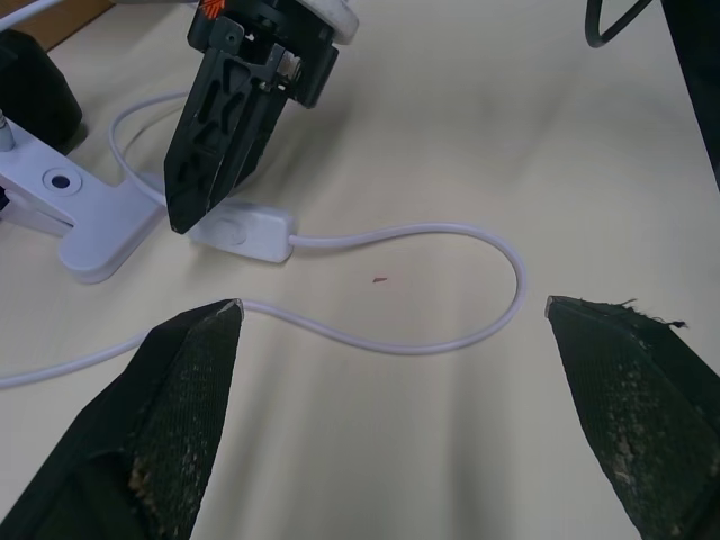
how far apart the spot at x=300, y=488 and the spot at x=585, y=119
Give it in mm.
They're about 264mm apart.

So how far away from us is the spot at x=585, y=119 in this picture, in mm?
The depth is 275mm.

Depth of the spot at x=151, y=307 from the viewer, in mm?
215mm from the camera.

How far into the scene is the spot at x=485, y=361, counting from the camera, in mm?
I'd say 185mm.

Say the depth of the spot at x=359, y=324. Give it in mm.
The camera is 200mm from the spot at x=359, y=324.

